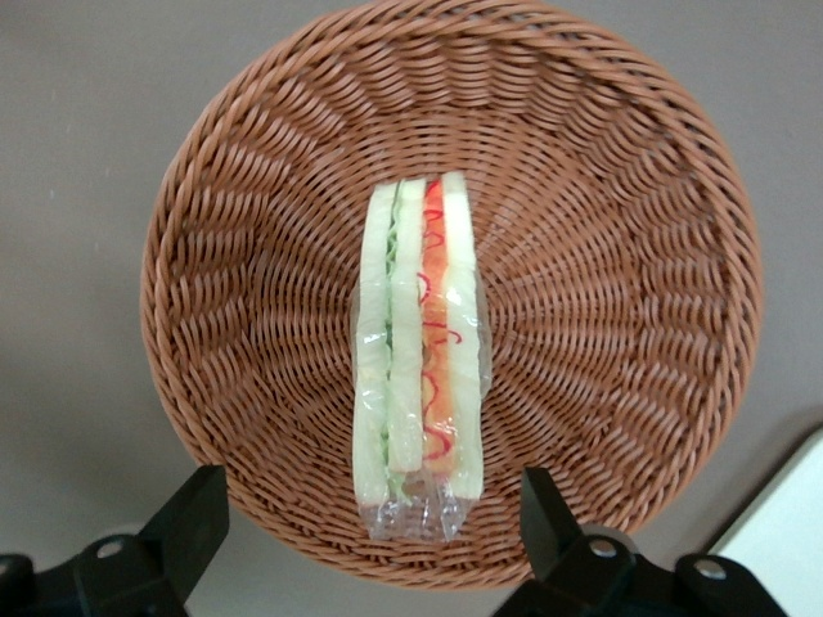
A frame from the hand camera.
The TCP must translate sideways to align with the basket at (619, 253), by 122 millimetres to the right.
Measured along the approach axis, the fingertips are short of the basket at (619, 253) by 115 millimetres.
